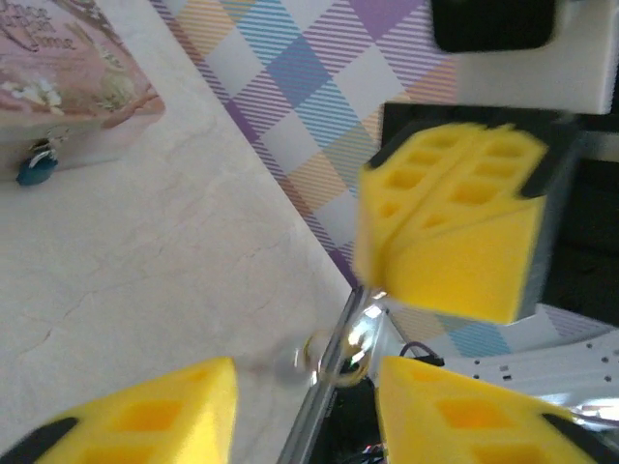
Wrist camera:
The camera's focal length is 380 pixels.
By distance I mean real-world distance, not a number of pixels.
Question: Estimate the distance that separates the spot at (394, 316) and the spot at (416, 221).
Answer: They're about 726 millimetres apart.

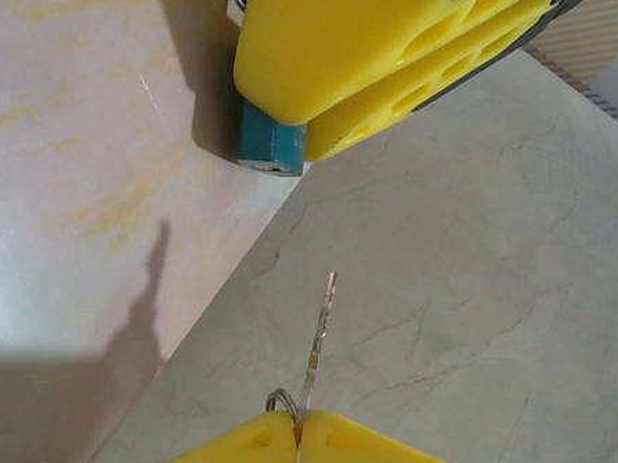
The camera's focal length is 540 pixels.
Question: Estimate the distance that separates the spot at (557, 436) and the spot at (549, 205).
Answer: They're about 190 millimetres apart.

